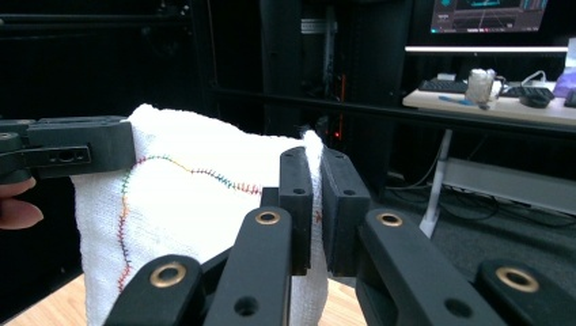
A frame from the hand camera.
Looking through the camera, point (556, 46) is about 1099mm away.
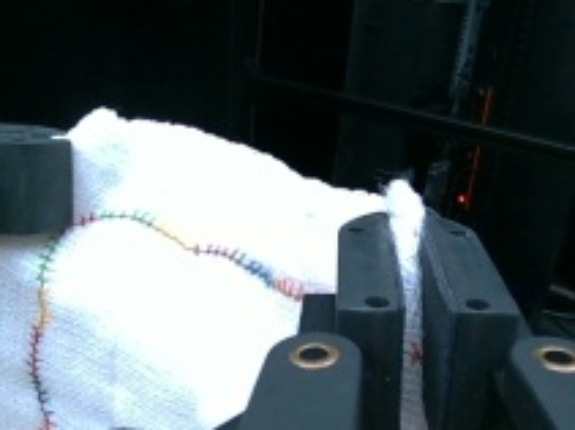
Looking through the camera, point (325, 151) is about 1538mm away.
